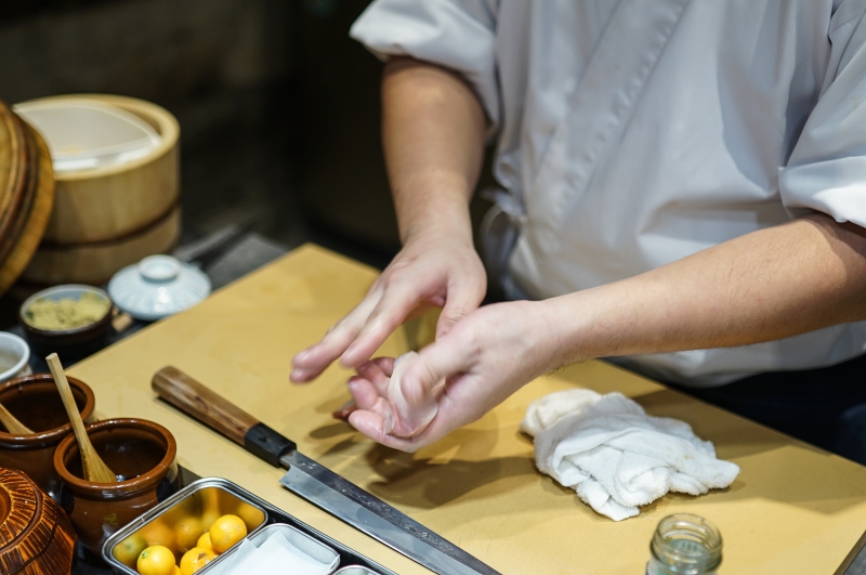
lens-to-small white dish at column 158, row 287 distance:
52 inches.
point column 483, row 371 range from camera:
40 inches.
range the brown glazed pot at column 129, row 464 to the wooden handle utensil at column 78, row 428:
3 inches.
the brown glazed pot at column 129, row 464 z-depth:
42 inches.
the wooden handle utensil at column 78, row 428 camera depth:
40 inches.
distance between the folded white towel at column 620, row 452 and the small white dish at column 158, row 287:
21 inches.
